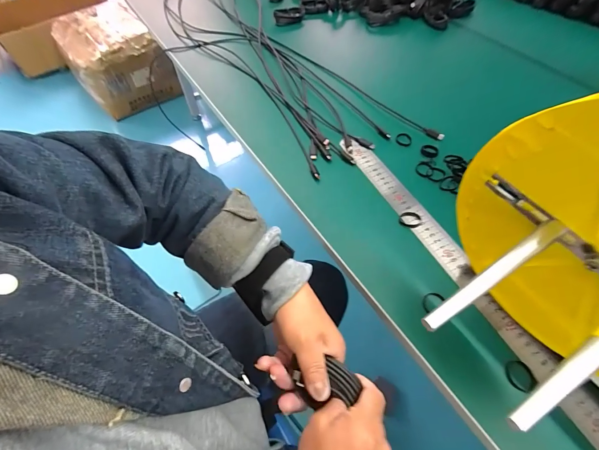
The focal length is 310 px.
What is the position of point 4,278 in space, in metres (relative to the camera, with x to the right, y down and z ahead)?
(-0.119, 0.022, 0.124)

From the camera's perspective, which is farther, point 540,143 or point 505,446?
point 505,446

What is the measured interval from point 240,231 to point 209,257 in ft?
0.126

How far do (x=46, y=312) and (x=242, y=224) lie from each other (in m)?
0.187

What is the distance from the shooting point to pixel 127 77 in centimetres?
171.7

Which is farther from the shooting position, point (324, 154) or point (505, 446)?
point (324, 154)

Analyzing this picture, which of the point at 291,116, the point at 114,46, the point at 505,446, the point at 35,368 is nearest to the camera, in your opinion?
the point at 35,368

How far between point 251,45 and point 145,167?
54.5cm

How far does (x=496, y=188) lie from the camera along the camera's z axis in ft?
0.753

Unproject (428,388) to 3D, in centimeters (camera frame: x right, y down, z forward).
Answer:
(39.4, 49.9, 93.2)

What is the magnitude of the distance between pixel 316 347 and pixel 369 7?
849mm

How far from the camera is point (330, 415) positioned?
0.836 feet

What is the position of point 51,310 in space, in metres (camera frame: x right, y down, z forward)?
(-0.108, 0.037, 0.133)

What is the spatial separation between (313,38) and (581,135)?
0.727 meters

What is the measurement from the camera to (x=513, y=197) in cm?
22.2

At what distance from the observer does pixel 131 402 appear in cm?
15.5

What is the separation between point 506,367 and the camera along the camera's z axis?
306mm

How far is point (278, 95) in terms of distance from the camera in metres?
0.566

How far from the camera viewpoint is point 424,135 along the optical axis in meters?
0.505

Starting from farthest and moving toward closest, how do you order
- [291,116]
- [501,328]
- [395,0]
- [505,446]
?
[395,0] > [291,116] > [501,328] > [505,446]

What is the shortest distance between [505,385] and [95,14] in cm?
263.4

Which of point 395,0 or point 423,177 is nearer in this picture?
point 423,177

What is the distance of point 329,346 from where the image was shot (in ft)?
0.926
